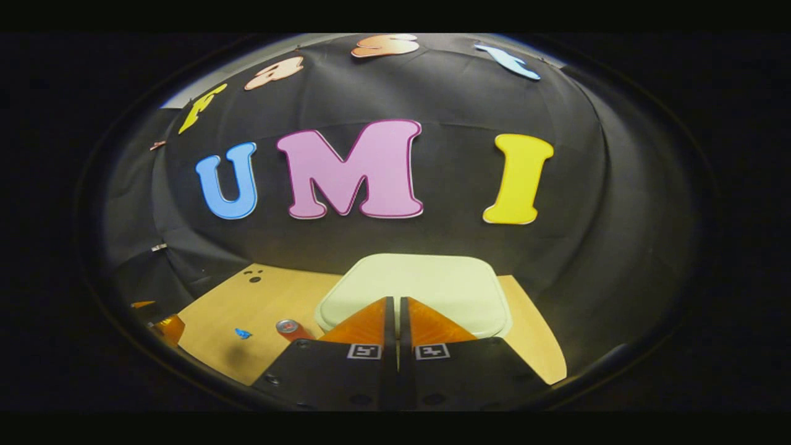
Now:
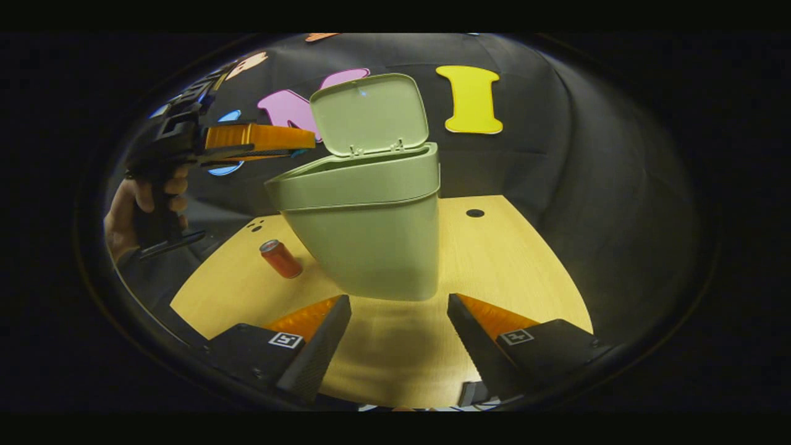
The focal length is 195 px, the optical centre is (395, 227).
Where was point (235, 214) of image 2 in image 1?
[232, 255]
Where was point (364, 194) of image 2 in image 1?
hidden
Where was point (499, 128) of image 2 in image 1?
[533, 218]
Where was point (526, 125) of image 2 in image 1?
[557, 210]
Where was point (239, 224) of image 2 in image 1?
[235, 267]
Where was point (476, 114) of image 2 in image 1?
[517, 201]
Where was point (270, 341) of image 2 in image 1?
on the gripper
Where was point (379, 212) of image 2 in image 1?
hidden
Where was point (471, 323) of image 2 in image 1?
on the gripper
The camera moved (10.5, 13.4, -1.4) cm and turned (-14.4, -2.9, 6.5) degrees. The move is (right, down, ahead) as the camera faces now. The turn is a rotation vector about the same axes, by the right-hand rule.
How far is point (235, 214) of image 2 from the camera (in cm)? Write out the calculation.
In image 1: (232, 255)
Lens distortion: too large to triangulate
Depth ≈ 71.5 cm
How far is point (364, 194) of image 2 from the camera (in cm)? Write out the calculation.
In image 1: hidden, so can't triangulate
Depth ≈ 18.8 cm
